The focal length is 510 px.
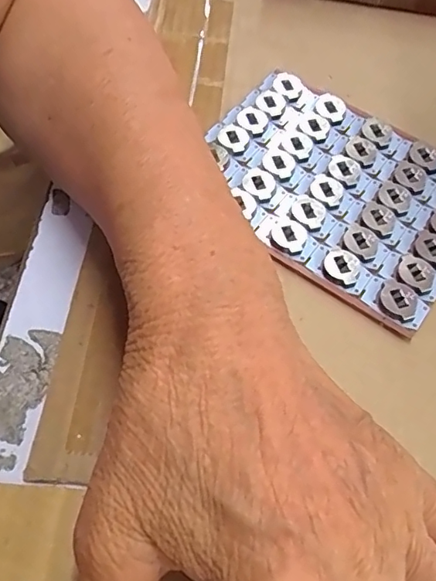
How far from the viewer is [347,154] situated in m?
0.274

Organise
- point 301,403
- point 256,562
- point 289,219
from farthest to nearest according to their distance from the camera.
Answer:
1. point 289,219
2. point 301,403
3. point 256,562

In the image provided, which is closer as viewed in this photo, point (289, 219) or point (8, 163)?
point (289, 219)

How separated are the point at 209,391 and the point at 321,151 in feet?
0.588

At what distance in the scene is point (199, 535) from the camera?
0.133m

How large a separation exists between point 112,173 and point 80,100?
0.045 meters

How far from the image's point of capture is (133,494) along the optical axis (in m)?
0.139

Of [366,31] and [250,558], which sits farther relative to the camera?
[366,31]

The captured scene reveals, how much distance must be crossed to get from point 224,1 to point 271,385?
0.305 meters

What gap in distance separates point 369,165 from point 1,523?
234 millimetres

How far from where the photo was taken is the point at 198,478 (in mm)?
136

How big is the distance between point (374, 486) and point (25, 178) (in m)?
0.836

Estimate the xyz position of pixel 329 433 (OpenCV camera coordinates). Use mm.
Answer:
(34, 44, 152)

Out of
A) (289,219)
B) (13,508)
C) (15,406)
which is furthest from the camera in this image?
(289,219)

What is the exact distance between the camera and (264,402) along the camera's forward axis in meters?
0.145

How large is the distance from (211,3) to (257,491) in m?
0.338

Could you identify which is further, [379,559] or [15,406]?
[15,406]

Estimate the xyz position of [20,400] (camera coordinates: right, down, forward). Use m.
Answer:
(-0.080, 0.045, 0.212)

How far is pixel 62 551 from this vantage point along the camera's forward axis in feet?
0.597

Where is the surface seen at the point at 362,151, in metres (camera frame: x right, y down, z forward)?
(0.078, -0.075, 0.274)

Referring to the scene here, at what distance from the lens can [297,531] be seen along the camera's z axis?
5.02 inches

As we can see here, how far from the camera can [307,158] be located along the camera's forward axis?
10.76 inches

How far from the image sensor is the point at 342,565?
12.9 centimetres
